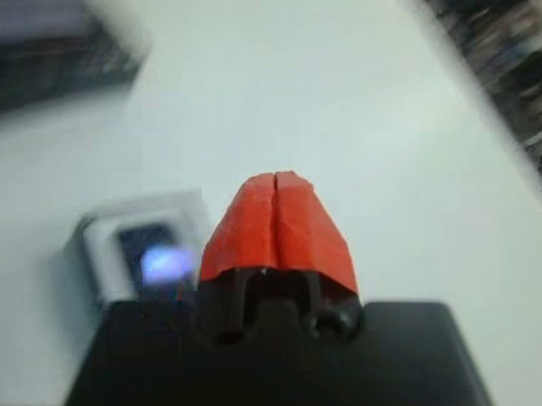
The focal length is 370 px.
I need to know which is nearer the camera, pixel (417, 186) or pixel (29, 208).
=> pixel (29, 208)
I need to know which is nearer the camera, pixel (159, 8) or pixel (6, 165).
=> pixel (6, 165)
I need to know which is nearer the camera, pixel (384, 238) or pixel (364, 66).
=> pixel (384, 238)
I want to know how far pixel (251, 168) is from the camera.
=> around 23 cm
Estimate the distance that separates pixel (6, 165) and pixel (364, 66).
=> around 34 cm
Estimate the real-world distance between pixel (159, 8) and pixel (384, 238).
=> around 22 cm
